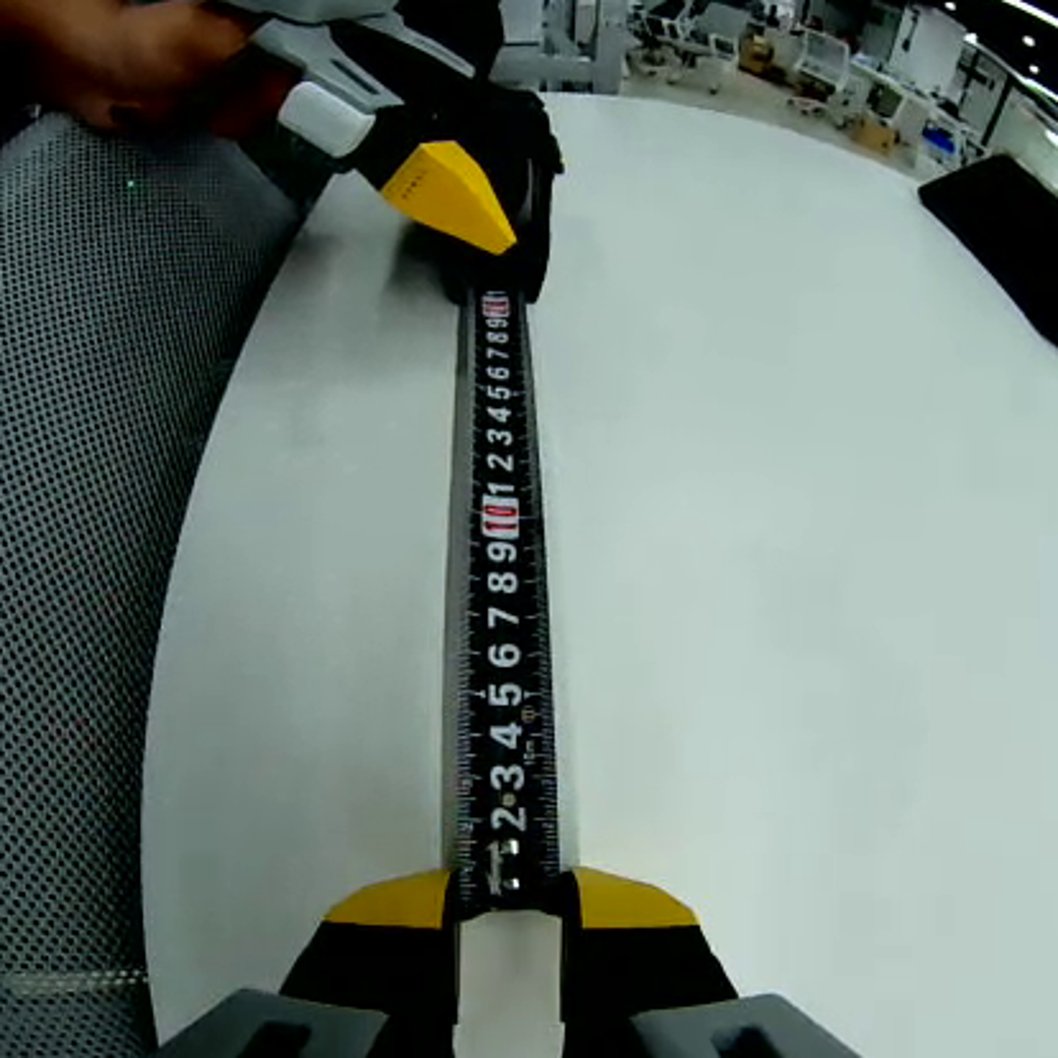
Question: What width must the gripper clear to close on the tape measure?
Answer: 2.0 centimetres.

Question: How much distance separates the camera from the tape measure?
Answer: 10.5 centimetres.

